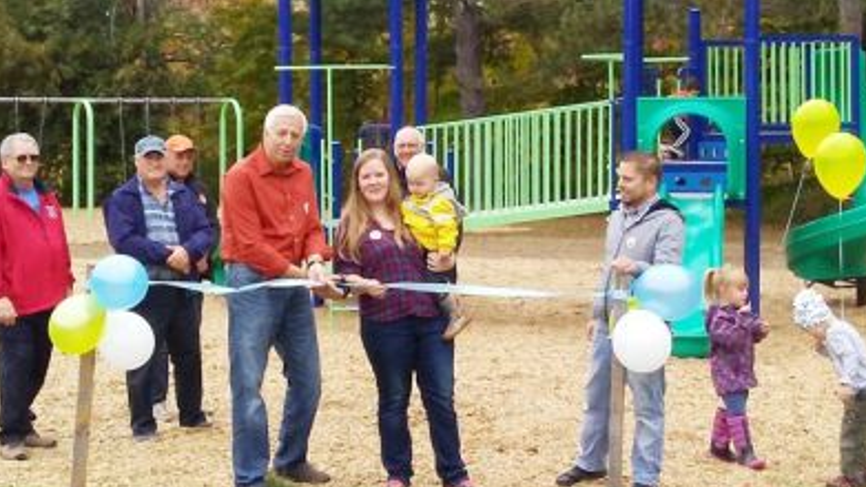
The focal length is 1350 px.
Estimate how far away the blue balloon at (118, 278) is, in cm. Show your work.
Edges: (87, 282), (149, 282)
True size ~ 25.3 cm
Size in the image = 149 - 87 = 62 px
Depth = focal length * true size / size in the image = 1350 * 25.3 / 62 = 550.9 cm
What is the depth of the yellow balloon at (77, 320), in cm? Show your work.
Edges: (77, 293), (77, 356)
True size ~ 25.6 cm
Size in the image = 356 - 293 = 63 px
Depth = focal length * true size / size in the image = 1350 * 25.6 / 63 = 548.6 cm
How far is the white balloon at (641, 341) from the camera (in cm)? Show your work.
Edges: (641, 309), (641, 373)
True size ~ 24.4 cm
Size in the image = 373 - 309 = 64 px
Depth = focal length * true size / size in the image = 1350 * 24.4 / 64 = 514.7 cm
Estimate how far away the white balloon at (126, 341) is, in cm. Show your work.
Edges: (124, 310), (124, 372)
True size ~ 25.9 cm
Size in the image = 372 - 310 = 62 px
Depth = focal length * true size / size in the image = 1350 * 25.9 / 62 = 564.0 cm
